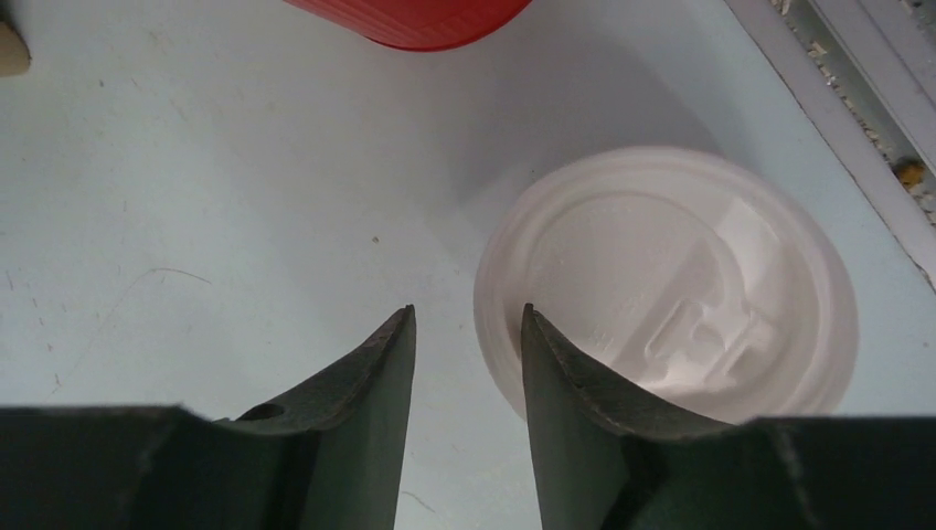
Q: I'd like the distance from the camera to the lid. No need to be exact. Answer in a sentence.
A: It's roughly 14 cm from the lens.
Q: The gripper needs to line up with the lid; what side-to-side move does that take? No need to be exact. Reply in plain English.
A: 6 cm to the right to line up with the lid.
